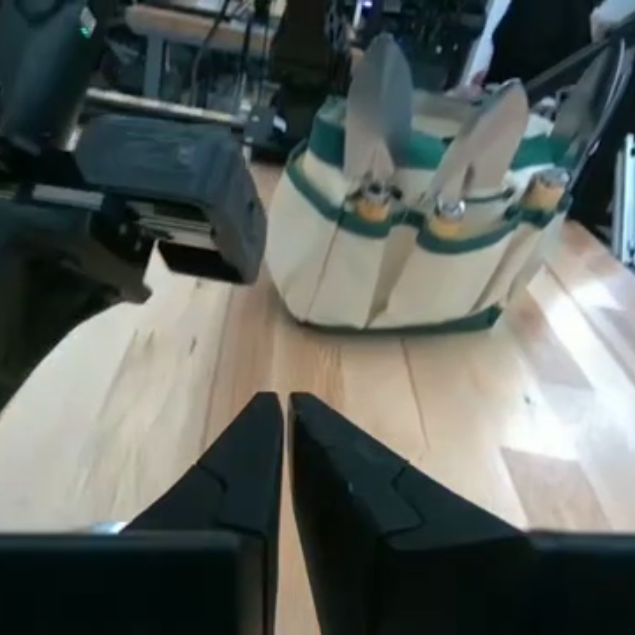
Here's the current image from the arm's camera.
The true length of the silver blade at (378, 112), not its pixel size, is 3 inches.
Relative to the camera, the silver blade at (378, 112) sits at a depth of 12 inches.
